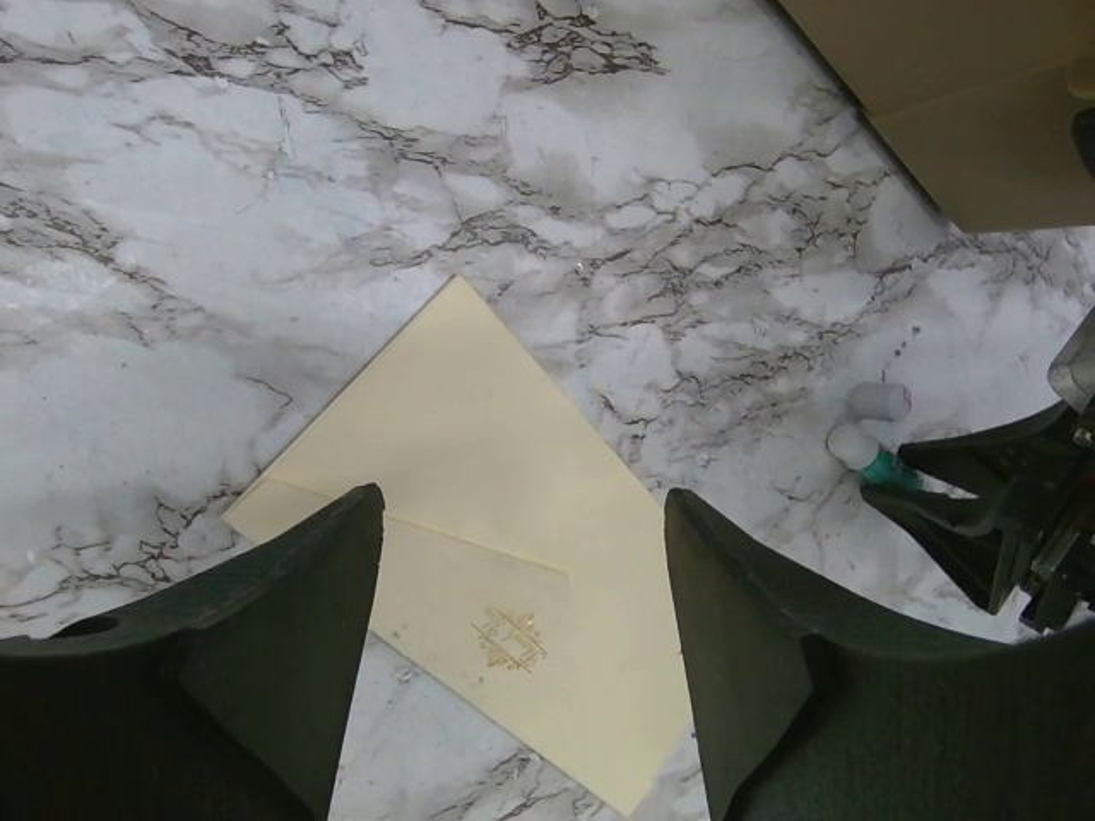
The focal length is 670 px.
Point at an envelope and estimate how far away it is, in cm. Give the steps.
Position in the image: (514, 565)
Edges: (422, 668), (621, 461)
Apparent size = √((621 − 422)² + (668 − 461)²) = 287 px
Physical size ≈ 11.1 cm
Distance from the camera = focal length × physical size / apparent size = 670 × 11.1 / 287 = 25.9 cm
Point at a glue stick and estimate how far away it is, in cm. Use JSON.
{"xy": [864, 448], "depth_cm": 33.5}
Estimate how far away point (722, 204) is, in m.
0.292
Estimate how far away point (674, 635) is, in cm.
30.5
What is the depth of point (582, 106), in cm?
25.2
